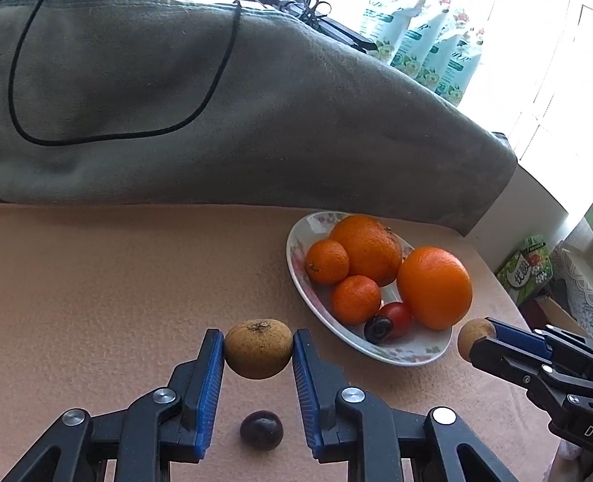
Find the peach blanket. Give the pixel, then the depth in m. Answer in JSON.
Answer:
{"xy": [41, 302], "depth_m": 0.152}

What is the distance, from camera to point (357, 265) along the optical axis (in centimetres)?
25.6

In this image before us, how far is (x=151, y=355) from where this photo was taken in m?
0.166

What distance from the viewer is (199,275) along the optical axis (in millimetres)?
229

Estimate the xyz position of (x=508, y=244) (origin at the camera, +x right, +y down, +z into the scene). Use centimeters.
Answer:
(57.7, 0.0, 67.8)

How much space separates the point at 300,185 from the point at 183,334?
0.602 feet

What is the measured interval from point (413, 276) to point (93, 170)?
27.9cm

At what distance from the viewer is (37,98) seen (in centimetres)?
14.4

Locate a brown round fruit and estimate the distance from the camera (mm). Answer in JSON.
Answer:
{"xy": [259, 349], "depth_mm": 105}

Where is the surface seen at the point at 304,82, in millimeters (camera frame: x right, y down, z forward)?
(9, -128, 223)

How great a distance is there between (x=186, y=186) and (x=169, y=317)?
0.113 m

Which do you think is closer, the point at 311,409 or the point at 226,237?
the point at 311,409

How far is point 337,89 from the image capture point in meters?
0.237

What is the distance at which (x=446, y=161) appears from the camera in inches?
14.16

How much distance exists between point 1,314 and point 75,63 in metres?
0.183

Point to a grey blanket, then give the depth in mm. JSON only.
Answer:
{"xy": [165, 104], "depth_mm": 198}

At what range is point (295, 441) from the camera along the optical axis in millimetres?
160

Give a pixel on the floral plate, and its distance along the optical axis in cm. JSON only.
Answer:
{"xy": [299, 277], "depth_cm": 23.2}

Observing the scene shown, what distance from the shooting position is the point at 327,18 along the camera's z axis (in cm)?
29.9

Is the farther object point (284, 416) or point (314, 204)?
point (314, 204)

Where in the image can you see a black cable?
[11,94]

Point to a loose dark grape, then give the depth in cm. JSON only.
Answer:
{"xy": [261, 429], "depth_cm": 14.4}

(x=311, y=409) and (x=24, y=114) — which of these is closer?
(x=311, y=409)
